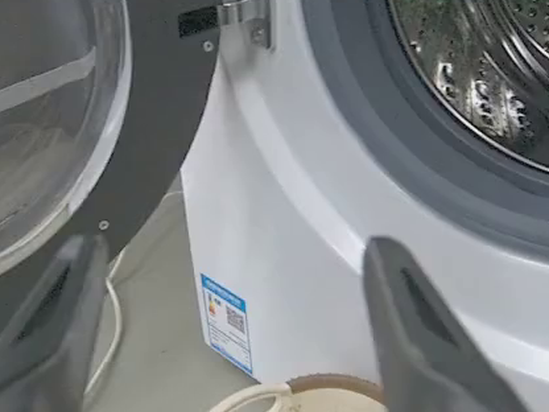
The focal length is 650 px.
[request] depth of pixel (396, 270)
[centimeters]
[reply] 9.9
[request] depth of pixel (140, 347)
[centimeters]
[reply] 79.7
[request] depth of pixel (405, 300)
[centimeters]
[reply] 9.4
